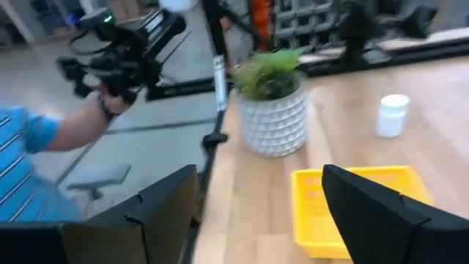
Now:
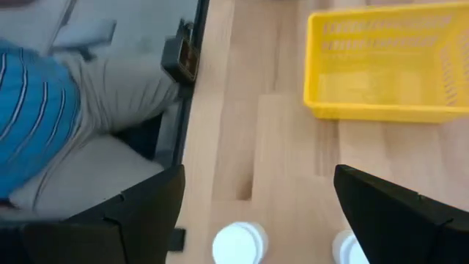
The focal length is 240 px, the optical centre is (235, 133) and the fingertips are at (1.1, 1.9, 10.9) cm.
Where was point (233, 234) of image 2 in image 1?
out of view
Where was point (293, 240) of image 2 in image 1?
out of view
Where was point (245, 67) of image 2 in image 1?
[245, 210]
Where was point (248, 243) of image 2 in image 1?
out of view
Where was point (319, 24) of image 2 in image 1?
[302, 178]
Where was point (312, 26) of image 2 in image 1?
[297, 179]
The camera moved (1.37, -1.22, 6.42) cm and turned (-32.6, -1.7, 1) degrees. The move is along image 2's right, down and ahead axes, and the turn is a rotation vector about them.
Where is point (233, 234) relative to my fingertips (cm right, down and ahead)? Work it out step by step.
In image 1: out of view, so can't triangulate
Estimated depth ≈ 18.6 cm
Right of the camera = (x - centre x) * depth / focal length = (233 - 235) * 18.6 / 240 = -0.2 cm
Down from the camera = (y - centre y) * depth / focal length = (234 - 133) * 18.6 / 240 = 7.8 cm
From the fingertips = (right, down, depth) - fingertips = (-0.2, 7.8, 18.6) - (1.1, 1.9, 10.9) = (-1.3, 5.9, 7.7) cm
Between the fingers? no
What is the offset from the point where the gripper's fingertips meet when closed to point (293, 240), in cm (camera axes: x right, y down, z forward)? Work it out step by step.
In image 1: out of view, so can't triangulate
Estimated depth ≈ 23.6 cm
Right of the camera = (x - centre x) * depth / focal length = (293 - 235) * 23.6 / 240 = 5.7 cm
Down from the camera = (y - centre y) * depth / focal length = (240 - 133) * 23.6 / 240 = 10.5 cm
From the fingertips = (right, down, depth) - fingertips = (5.7, 10.5, 23.6) - (1.1, 1.9, 10.9) = (4.6, 8.6, 12.7) cm
Between the fingers? no
